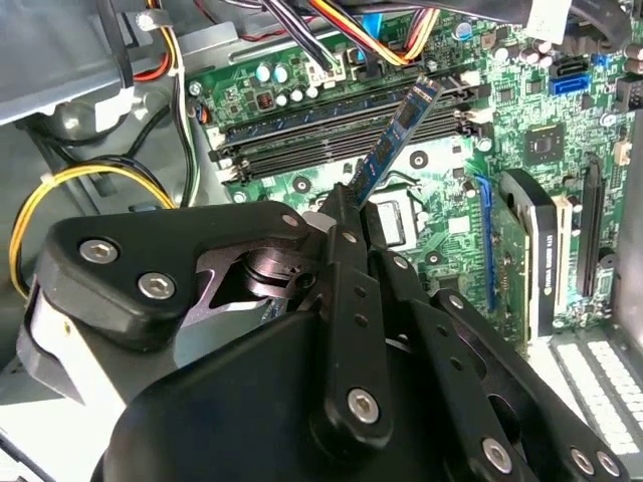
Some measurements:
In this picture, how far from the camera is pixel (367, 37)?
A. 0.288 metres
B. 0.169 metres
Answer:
B. 0.169 metres
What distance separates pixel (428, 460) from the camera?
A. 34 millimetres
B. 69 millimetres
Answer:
B. 69 millimetres
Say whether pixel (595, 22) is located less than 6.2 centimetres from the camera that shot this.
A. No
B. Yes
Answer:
A. No
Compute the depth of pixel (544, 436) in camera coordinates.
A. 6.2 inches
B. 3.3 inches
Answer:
B. 3.3 inches
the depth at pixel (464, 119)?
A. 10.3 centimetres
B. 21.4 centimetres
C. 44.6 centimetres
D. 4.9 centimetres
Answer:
B. 21.4 centimetres
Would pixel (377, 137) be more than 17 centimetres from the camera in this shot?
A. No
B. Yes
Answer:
B. Yes
